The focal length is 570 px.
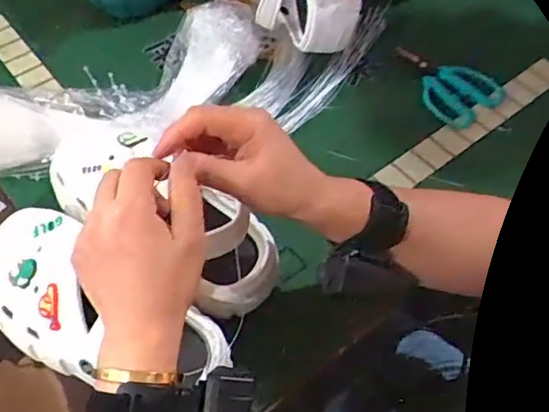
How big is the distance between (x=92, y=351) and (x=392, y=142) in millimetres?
407

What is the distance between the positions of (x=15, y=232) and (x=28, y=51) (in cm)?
34.3

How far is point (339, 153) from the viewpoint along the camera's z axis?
64.4cm

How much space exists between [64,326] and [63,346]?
0.02 meters

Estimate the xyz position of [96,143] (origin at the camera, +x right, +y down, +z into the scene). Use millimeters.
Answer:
(-182, -63, 578)

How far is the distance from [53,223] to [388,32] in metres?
0.49

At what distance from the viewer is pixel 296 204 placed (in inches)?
16.44

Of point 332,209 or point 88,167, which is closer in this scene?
point 332,209

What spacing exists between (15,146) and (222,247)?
1.047 feet

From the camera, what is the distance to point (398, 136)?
26.19 inches

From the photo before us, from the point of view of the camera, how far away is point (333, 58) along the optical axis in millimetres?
735

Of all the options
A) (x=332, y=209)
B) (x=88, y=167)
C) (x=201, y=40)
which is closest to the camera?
(x=332, y=209)

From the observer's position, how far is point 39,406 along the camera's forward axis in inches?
19.50

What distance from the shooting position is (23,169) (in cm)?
63.0

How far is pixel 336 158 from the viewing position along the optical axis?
63.8 cm

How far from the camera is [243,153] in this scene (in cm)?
39.6

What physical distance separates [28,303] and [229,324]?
0.570 feet

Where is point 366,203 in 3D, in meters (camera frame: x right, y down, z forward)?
(0.072, -0.002, 0.440)

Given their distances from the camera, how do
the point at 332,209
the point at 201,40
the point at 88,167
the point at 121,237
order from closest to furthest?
1. the point at 121,237
2. the point at 332,209
3. the point at 88,167
4. the point at 201,40

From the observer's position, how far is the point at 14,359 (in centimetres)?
51.3

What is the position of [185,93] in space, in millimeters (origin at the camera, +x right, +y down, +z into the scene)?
(-106, -133, 672)

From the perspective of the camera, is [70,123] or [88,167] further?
[70,123]

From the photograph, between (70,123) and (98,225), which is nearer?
(98,225)
